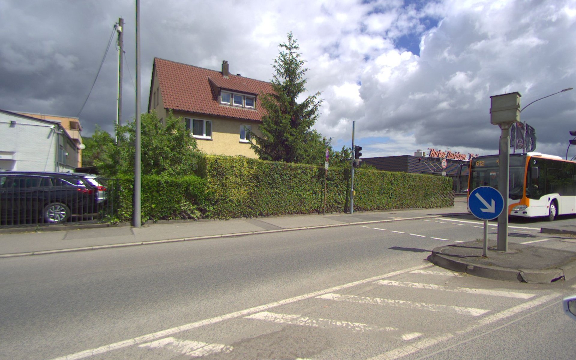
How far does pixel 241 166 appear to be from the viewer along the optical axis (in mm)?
10866

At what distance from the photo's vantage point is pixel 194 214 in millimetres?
10117

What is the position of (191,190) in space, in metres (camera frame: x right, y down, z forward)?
(-3.33, 0.29, 9.91)

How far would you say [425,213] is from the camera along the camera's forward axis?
14.3 m

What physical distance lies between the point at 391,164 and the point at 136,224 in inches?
1089

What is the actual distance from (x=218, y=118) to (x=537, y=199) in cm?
2061

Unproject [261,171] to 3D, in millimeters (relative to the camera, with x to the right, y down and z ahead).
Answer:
(-1090, -386, 11364)

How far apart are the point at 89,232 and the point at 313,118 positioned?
37.7 ft

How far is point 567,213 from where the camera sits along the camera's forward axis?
16750 mm

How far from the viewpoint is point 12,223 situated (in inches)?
298

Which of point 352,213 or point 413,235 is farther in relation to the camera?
point 352,213

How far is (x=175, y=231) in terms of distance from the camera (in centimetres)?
814

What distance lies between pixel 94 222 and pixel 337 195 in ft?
31.3

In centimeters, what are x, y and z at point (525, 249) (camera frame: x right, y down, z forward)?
(476, 131, 598)

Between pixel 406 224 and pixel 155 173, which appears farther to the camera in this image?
pixel 406 224

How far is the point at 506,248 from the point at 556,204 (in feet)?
37.9

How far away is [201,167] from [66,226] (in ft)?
13.5

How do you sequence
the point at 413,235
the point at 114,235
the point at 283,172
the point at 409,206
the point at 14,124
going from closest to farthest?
the point at 114,235
the point at 413,235
the point at 283,172
the point at 409,206
the point at 14,124

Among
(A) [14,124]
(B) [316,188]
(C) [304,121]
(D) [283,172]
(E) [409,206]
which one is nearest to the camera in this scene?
(D) [283,172]

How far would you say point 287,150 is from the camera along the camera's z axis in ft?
52.5

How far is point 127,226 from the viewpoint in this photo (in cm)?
867

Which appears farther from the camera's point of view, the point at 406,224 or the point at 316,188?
the point at 316,188

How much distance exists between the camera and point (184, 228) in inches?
335
